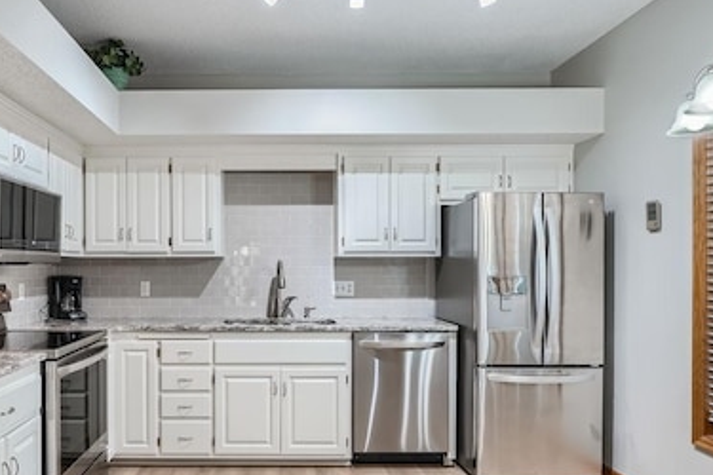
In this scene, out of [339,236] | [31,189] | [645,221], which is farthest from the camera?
[339,236]

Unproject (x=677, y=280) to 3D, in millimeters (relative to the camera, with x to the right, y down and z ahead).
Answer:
(1569, 220, 3225)

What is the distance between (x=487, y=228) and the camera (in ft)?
12.0

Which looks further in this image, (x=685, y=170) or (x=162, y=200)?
(x=162, y=200)

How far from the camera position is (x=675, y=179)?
3263 millimetres

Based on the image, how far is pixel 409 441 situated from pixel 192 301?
1.78m

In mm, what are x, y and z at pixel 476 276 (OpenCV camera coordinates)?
(685, 236, 3666)

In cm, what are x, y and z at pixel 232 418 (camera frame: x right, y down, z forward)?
(-78, 113, 362)

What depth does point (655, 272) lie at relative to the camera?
3.40 meters

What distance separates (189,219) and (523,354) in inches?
89.6

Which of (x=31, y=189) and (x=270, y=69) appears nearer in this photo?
(x=31, y=189)

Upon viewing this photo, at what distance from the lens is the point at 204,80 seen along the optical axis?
168 inches

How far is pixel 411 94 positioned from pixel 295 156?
864 mm

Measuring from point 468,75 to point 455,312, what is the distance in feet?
5.67

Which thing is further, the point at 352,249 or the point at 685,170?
the point at 352,249

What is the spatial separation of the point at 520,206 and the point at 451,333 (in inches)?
34.5

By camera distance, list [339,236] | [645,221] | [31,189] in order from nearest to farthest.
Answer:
[31,189], [645,221], [339,236]

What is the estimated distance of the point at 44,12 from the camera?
2495 mm

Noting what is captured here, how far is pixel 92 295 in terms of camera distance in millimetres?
4132

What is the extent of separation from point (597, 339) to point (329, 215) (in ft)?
6.22

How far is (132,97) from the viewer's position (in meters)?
3.63

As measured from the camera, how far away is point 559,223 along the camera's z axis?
369 centimetres

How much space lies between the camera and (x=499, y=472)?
361 centimetres
